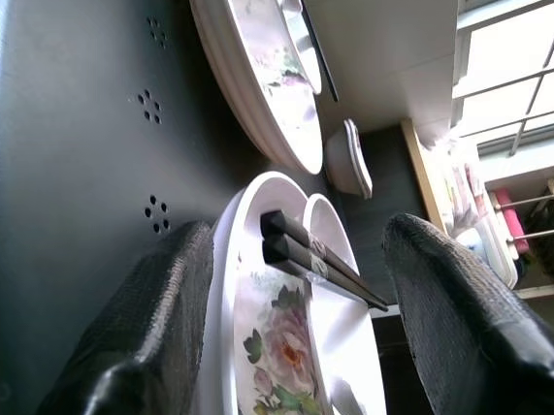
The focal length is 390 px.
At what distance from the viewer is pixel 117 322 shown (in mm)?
61

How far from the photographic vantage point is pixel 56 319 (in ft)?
0.355

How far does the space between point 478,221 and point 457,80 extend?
328 mm

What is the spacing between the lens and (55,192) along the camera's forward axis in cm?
12.1

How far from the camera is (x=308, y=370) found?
0.503 ft

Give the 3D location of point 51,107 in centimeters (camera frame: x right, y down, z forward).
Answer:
(-7.6, -3.4, 12.9)

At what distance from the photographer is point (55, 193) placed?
12.1 cm

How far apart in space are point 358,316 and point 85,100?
0.227 meters

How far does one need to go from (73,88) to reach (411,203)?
75.1 cm

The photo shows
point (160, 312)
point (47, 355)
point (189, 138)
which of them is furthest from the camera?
point (189, 138)

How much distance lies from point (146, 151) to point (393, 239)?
0.123m

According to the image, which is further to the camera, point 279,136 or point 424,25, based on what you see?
point 424,25

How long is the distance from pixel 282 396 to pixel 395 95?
0.748m

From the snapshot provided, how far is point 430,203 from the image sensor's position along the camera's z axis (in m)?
0.789

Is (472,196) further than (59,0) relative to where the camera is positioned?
Yes

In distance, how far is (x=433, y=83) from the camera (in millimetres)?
785

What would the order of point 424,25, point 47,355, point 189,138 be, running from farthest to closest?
point 424,25
point 189,138
point 47,355

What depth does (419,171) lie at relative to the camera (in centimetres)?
81.1

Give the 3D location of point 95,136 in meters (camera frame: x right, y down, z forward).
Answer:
(-0.070, -0.027, 0.147)

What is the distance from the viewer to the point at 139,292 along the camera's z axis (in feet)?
0.216

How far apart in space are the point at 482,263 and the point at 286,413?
0.116m

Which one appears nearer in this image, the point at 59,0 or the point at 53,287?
the point at 53,287

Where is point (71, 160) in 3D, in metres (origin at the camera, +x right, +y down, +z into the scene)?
(-0.071, -0.016, 0.131)
